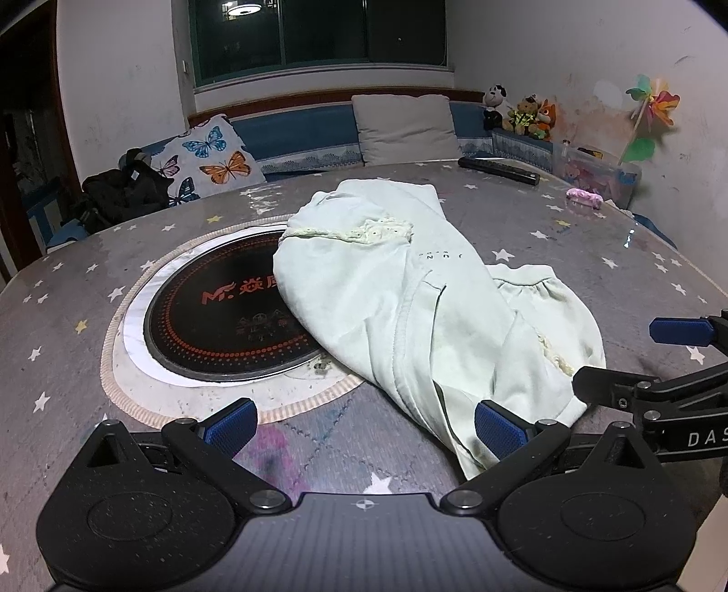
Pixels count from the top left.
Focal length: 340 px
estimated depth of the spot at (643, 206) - 1157 mm
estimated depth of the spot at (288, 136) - 1609 mm
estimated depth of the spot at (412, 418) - 190 mm
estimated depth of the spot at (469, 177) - 545 mm
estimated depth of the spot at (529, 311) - 250 mm
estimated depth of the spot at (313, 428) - 187 mm
